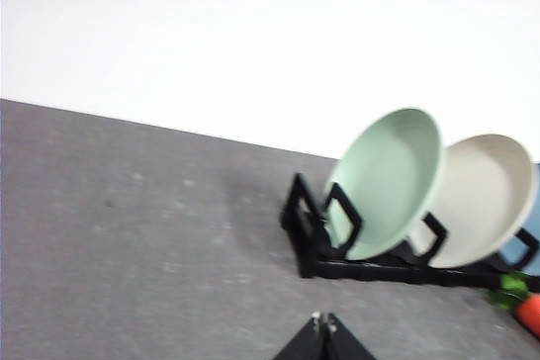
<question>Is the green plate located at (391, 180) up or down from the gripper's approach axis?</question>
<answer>down</answer>
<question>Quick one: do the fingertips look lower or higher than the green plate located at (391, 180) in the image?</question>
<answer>lower</answer>
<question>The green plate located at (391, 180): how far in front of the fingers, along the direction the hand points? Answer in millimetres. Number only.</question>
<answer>430</answer>
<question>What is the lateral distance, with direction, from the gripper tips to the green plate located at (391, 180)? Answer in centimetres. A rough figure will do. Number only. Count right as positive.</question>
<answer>8</answer>
